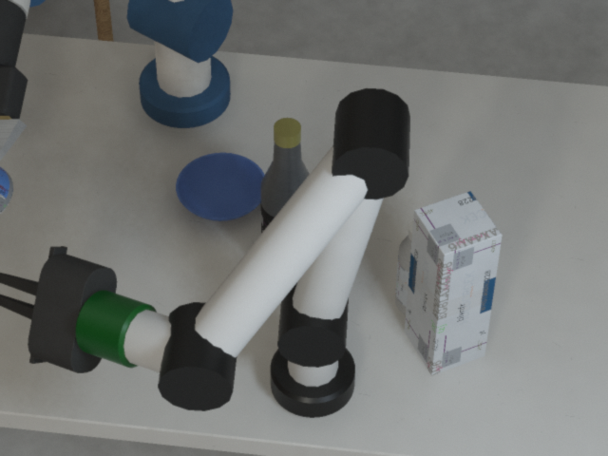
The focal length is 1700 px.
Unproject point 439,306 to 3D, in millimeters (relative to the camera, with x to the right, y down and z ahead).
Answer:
(144, 83, 1797)

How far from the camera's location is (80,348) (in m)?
1.67

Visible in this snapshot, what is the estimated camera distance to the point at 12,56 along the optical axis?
187.3 centimetres

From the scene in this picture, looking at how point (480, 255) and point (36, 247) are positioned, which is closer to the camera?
point (480, 255)

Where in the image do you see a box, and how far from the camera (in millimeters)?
(451, 281), 1774 millimeters

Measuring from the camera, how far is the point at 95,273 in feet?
5.47

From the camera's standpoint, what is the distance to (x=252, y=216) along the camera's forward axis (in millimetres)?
2047

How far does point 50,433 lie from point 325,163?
1.28m

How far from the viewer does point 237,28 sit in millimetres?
3362

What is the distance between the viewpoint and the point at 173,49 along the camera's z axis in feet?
6.75

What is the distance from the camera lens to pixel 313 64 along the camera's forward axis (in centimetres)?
222.4

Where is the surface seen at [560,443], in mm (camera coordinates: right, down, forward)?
(277, 233, 1833)

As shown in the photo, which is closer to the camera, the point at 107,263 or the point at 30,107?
the point at 107,263

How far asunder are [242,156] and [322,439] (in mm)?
412

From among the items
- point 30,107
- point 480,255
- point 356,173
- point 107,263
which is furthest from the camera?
point 30,107

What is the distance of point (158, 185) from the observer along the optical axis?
6.821 feet

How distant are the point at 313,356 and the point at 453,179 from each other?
406 millimetres

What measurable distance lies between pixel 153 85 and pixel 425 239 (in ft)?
1.73
